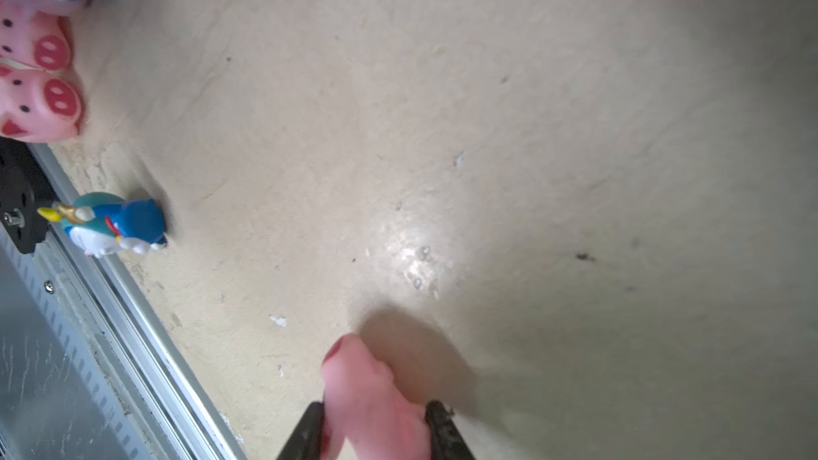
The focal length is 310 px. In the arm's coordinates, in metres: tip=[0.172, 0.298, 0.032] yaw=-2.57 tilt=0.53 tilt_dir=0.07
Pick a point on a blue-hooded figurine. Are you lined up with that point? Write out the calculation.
Blue-hooded figurine: at (114, 224)
Spot straight below the gripper: (372, 423)
Offset right in the image ~ -0.133 m
Offset up in the image ~ 0.049 m
Image right, in the arm's axes = (cos(yaw), sin(yaw)) = (cos(-2.57), sin(-2.57)) = (-0.841, -0.541)
Image up, in the arm's axes = (-sin(yaw), cos(yaw)) = (0.541, -0.841)
Move = offset right * image right + offset up * image up = -0.133 * (-0.841, -0.541) + 0.049 * (0.541, -0.841) = (0.138, 0.031) m
Target = tip + move = (0.172, 0.298) + (0.138, 0.031) = (0.310, 0.329) m
Length of the move = sqrt(0.138**2 + 0.031**2) = 0.141 m
Lined up (within 0.02 m)? 0.141 >= 0.02, so no
